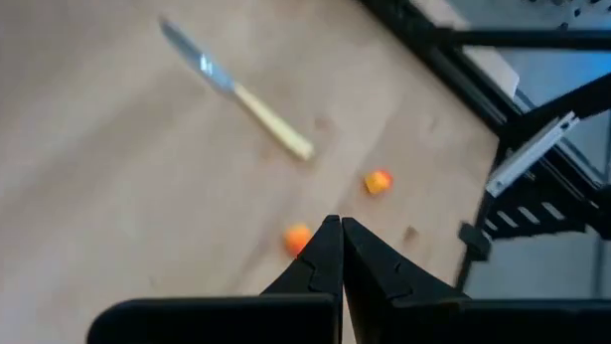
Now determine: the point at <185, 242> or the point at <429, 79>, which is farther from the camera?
Checking the point at <185, 242> against the point at <429, 79>, the farther from the camera turns out to be the point at <429, 79>.
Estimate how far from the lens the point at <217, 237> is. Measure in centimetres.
The camera is separated from the point at <217, 237> by 30.5 cm.
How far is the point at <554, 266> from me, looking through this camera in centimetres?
Looking through the camera, the point at <554, 266> is about 180.1 cm away.
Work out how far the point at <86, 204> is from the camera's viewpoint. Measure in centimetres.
The camera's distance to the point at <86, 204> comes out to 27.0 cm.
